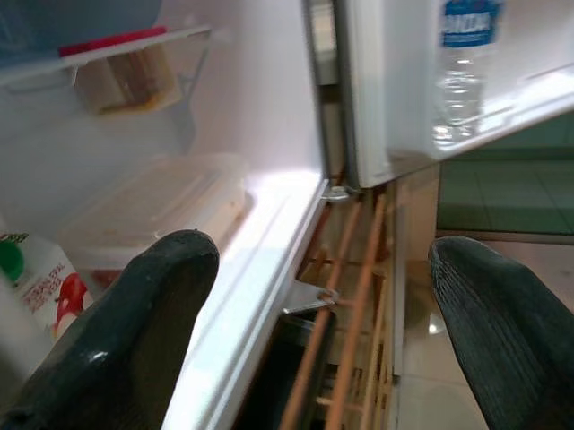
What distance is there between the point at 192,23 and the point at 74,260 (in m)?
0.278

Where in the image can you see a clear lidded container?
(152, 210)

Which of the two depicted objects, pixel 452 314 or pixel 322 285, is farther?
pixel 322 285

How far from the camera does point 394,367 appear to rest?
85.7 cm

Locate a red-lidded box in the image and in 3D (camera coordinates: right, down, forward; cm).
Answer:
(126, 72), at (-14.9, -13.1, 33.2)

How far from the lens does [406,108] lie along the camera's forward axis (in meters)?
0.381

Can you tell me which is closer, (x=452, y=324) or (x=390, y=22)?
(x=452, y=324)

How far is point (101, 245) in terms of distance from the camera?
0.938 feet

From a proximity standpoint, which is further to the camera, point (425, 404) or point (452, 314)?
point (425, 404)

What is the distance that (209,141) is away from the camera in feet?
1.545

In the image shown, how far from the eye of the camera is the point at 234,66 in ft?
1.346

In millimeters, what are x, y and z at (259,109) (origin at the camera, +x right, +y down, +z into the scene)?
(-35, -124, 431)

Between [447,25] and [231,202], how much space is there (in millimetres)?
271

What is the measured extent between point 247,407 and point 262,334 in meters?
0.053

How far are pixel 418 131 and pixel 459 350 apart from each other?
0.334 meters

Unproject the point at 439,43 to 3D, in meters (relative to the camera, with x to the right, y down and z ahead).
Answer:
(0.146, -0.166, 0.351)

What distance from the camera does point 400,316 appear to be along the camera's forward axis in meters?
0.797

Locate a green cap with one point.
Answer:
(11,260)

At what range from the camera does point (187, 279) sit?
8.0 centimetres

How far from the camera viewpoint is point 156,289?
67 mm
